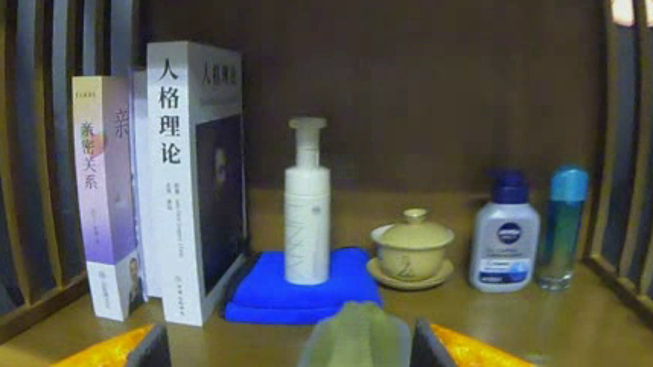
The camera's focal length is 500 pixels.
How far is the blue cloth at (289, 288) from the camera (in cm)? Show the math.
Real span: about 12.6 cm
Opposite edges: (235, 290), (377, 285)
Span in the image = sqrt((377 - 235)^2 + (290 - 285)^2) = 142 px
Depth = focal length * real span / span in the image = 500 * 12.6 / 142 = 44.4 cm
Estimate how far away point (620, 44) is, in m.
0.426
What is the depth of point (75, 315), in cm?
38.8
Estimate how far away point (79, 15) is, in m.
0.438
